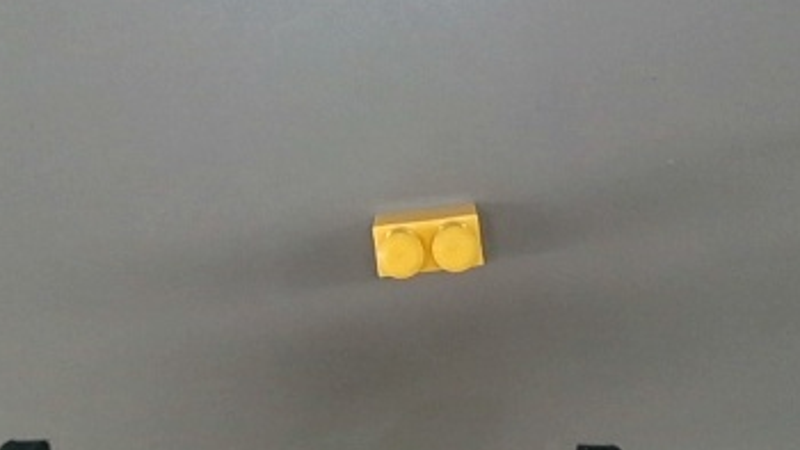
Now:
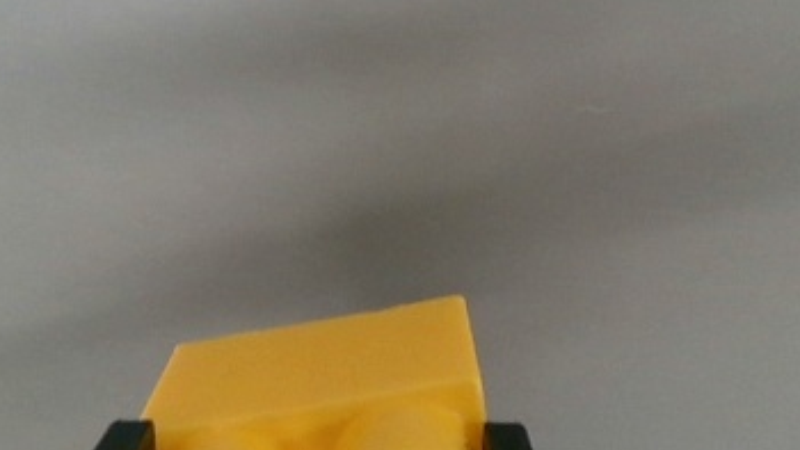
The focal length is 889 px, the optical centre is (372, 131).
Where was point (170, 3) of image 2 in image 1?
[464, 82]
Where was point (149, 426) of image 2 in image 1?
on the gripper
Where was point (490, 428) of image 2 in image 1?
on the gripper
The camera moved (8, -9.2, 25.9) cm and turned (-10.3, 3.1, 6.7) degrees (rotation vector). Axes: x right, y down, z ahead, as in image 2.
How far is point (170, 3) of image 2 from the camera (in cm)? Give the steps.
Same point in image 1: (464, 82)
Lens distortion: small
Corrected for the turn = (464, 82) rotated by (10.3, -3.1, -6.7) degrees = (401, -89)
Parallax in x = 401 - 170 = 231 px
Pixels from centre = 401 - 372 = 29 px
Depth = (focal length × move right - pixels from centre × move ahead) / parallax = (889 × 8 - 29 × 25.9) / 231 = (7112 - 751.1) / 231 = 6360.9 / 231 = 27.5 cm
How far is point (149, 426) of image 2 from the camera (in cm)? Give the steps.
Same point in image 1: it moves with the camera, so can't triangulate
Depth ≈ 15.2 cm
